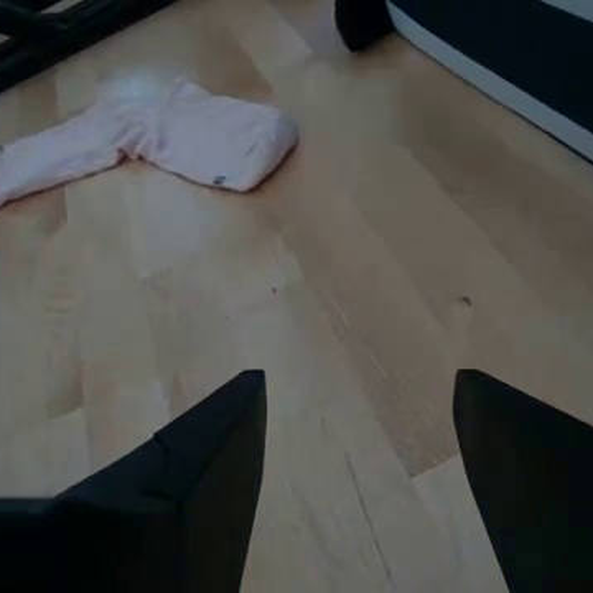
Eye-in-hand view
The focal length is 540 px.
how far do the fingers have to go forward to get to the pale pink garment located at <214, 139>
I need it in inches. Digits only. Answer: 11.3
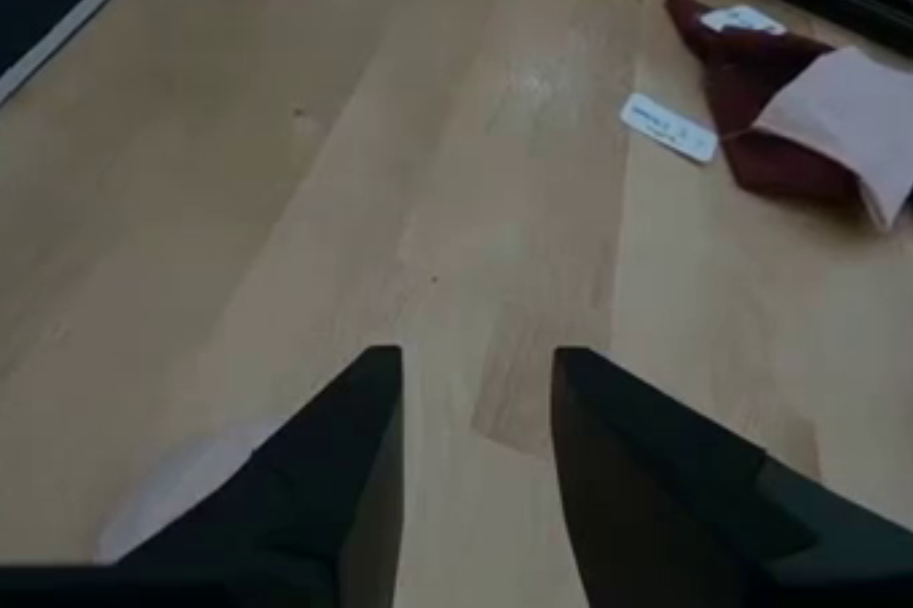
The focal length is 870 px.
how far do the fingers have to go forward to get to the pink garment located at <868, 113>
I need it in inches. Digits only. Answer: 13.3
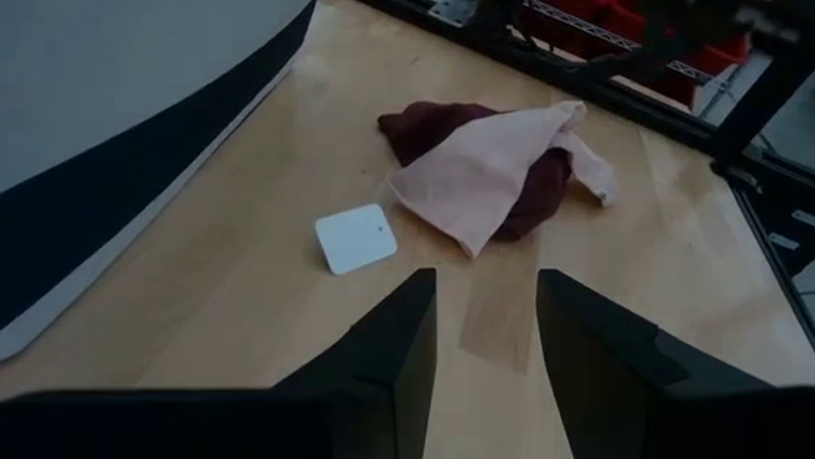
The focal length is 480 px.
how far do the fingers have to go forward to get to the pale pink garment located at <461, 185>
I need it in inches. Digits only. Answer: 8.6
